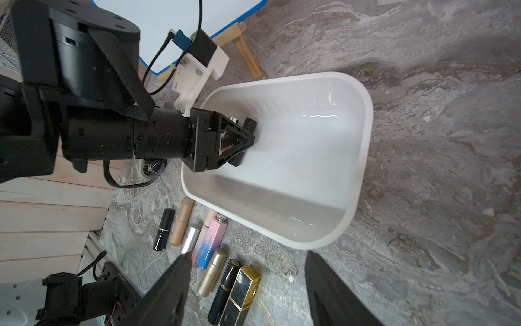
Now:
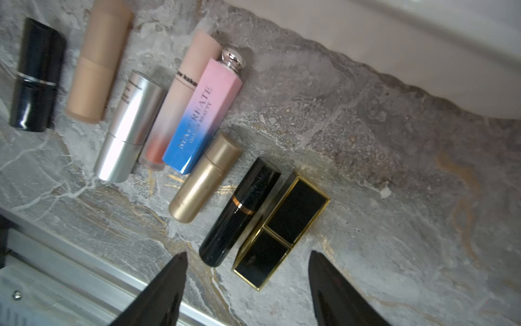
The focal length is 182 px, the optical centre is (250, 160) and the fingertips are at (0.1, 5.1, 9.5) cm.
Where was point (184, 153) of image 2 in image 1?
[203, 259]
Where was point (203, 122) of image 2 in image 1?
[209, 244]
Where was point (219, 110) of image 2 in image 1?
[214, 239]
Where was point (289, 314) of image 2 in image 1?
out of view
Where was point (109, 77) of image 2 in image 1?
[184, 226]
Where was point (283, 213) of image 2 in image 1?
[236, 289]
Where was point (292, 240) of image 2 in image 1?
[240, 305]
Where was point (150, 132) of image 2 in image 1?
[194, 249]
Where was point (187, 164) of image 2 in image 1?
[204, 264]
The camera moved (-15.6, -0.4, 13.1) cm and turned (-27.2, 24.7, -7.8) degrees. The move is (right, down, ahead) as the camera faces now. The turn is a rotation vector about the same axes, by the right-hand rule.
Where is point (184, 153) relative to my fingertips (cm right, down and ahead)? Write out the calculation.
Match in image 1: (203, 259)
Lens distortion: small
With the camera's turn undone = (203, 259) rotated by (27.2, -24.7, 7.8) degrees = (106, 161)
Disparity in x = 106 - 184 = -78 px
Pixels from centre = 106 - 250 = -144 px
Depth = (focal length × move right - pixels from centre × move ahead) / disparity = (182 × (-15.6) - (-144) × 13.1) / (-78) = (-2839.2 - (-1886.4)) / (-78) = -952.8 / (-78) = 12.2 cm
Right of the camera = (x - centre x) × depth / focal length = (184 - 250) × 12.2 / 182 = -4.4 cm
Down from the camera = (y - centre y) × depth / focal length = (153 - 160) × 12.2 / 182 = -0.5 cm
From the fingertips = (right, down, depth) - fingertips = (-4.4, -0.5, 12.2) - (0.1, 5.1, 9.5) = (-4.5, -5.6, 2.7) cm
If I closed now, would that point be between the fingertips? no
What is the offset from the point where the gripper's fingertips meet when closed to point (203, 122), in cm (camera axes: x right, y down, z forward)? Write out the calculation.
Match in image 1: (209, 244)
Lens distortion: small
With the camera's turn undone = (209, 244) rotated by (27.2, -24.7, 7.8) degrees = (112, 146)
Disparity in x = 112 - 203 = -91 px
Pixels from centre = 112 - 250 = -138 px
Depth = (focal length × move right - pixels from centre × move ahead) / disparity = (182 × (-15.6) - (-138) × 13.1) / (-91) = (-2839.2 - (-1807.8)) / (-91) = -1031.4 / (-91) = 11.3 cm
Right of the camera ≈ -2.9 cm
Down from the camera ≈ -2.2 cm
From the fingertips = (right, down, depth) - fingertips = (-2.9, -2.2, 11.3) - (0.1, 5.1, 9.5) = (-3.0, -7.3, 1.8) cm
If I closed now, would that point be between the fingertips? no
